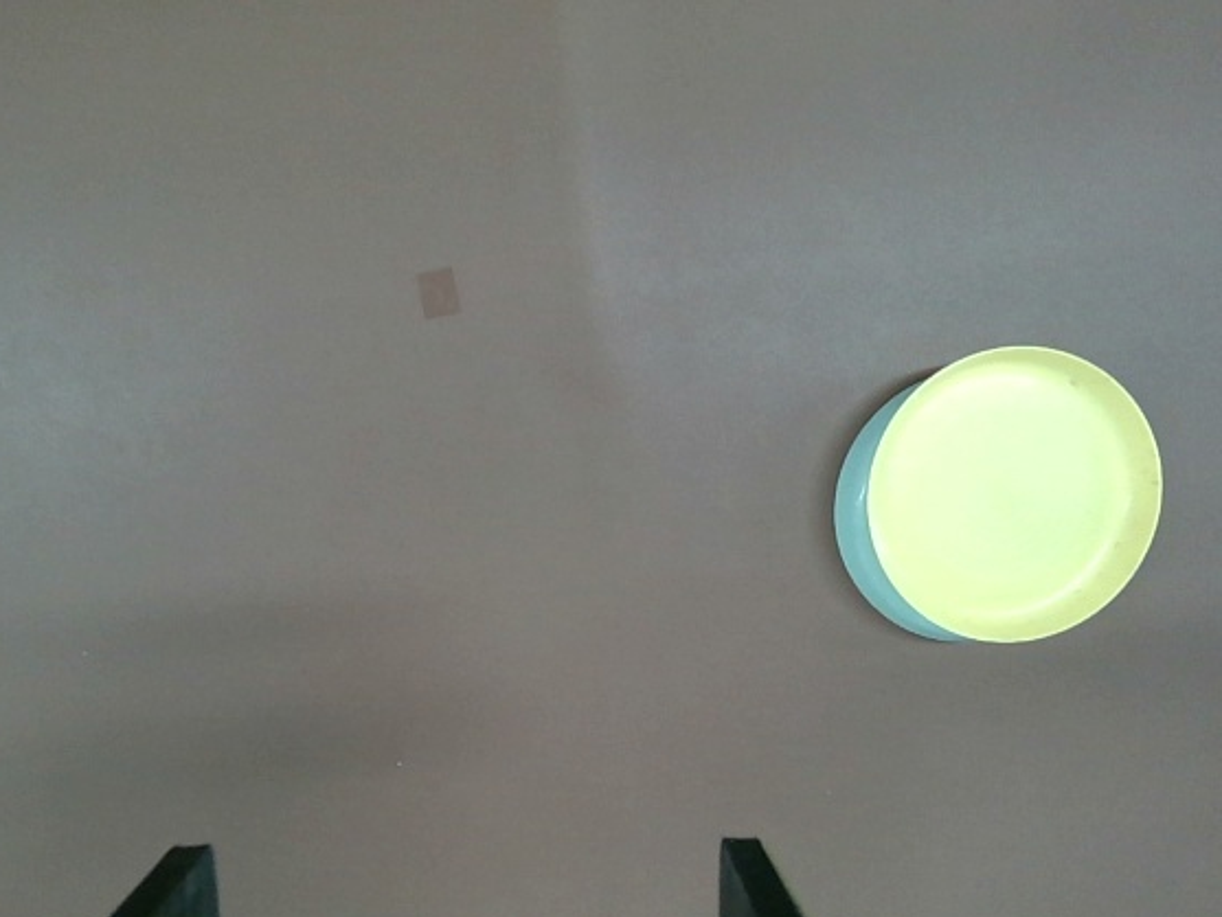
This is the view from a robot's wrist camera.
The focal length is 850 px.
I'm curious how wide the yellow plate is. Roughly 0.180 m.
